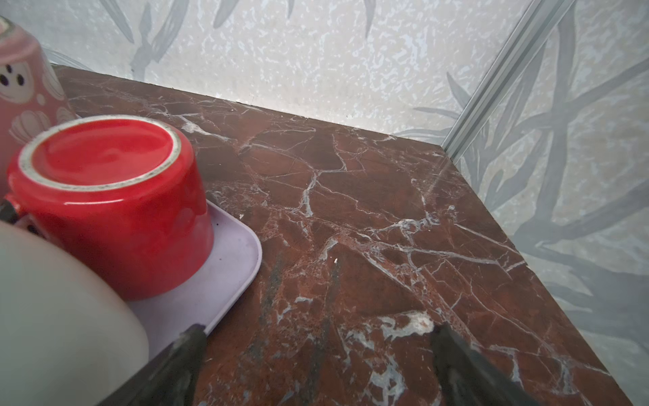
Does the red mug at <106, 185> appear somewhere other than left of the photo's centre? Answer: no
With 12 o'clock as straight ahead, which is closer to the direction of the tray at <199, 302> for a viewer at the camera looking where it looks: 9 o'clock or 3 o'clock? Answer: 9 o'clock
